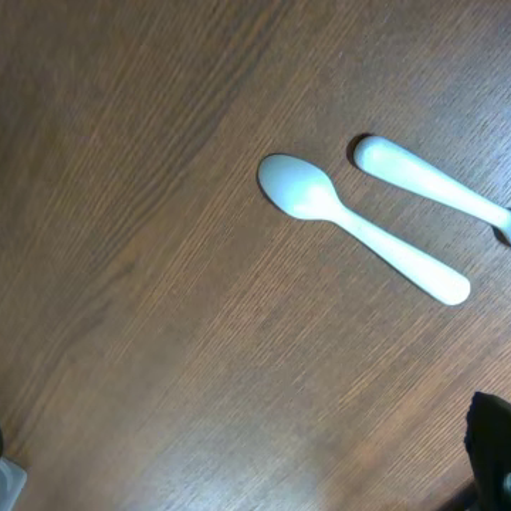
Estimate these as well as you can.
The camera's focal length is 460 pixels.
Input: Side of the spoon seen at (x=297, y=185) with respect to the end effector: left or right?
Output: right
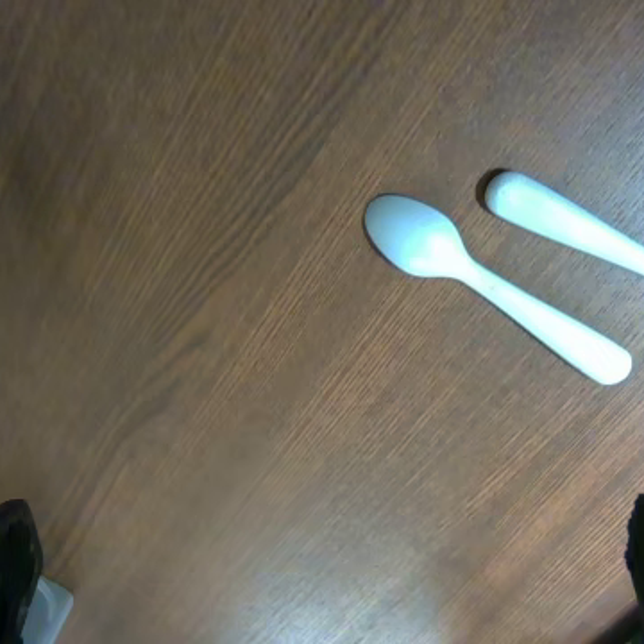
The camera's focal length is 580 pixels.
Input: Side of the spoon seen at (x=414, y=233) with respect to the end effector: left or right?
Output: right
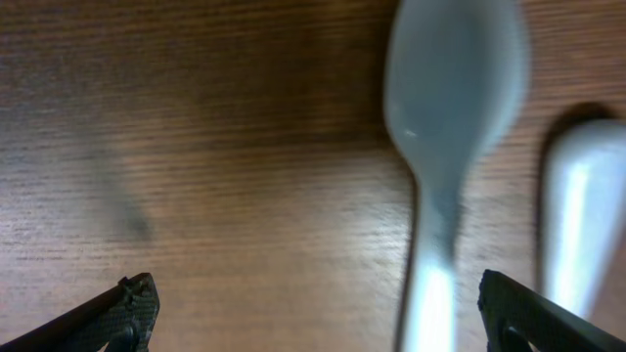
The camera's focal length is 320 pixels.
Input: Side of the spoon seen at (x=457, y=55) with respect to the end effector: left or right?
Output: right
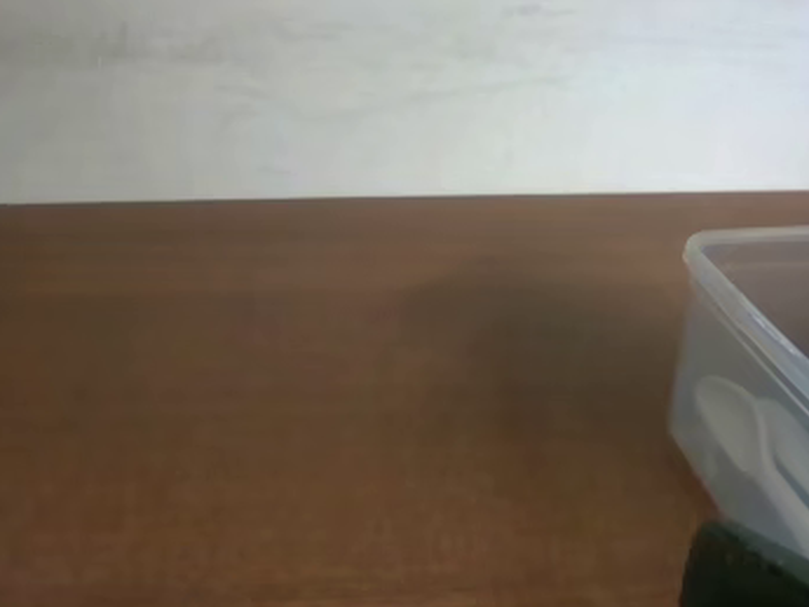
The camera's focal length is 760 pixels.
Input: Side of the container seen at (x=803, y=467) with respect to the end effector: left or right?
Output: right
